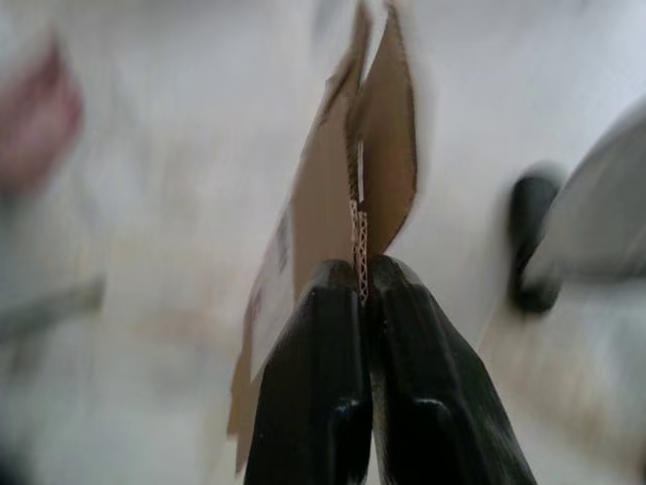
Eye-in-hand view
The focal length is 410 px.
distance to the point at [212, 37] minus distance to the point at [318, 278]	67.3 cm.
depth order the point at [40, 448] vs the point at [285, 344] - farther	The point at [40, 448].
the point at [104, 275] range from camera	77.4 cm.
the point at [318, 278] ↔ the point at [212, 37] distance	80.2 cm.
